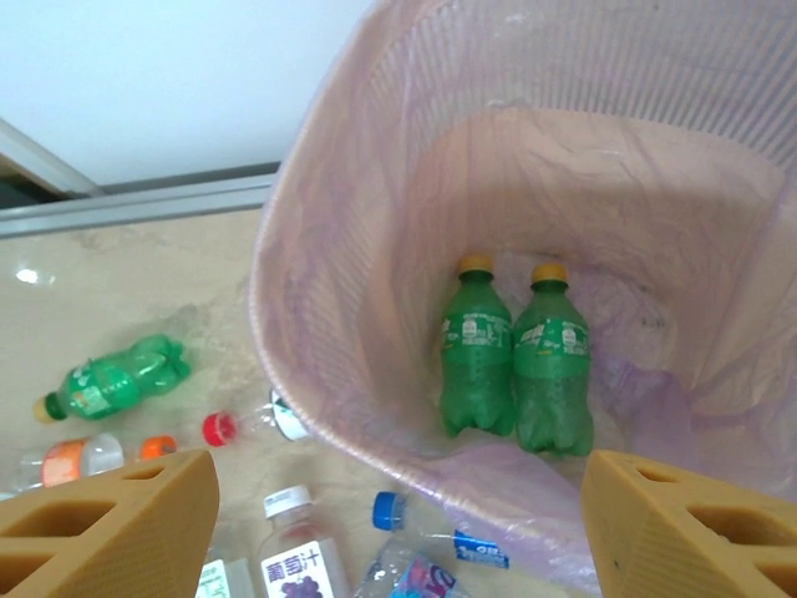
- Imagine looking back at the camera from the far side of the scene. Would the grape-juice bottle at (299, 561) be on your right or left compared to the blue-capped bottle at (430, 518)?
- right
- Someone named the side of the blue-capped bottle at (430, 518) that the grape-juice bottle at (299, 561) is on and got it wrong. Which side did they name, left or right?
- right
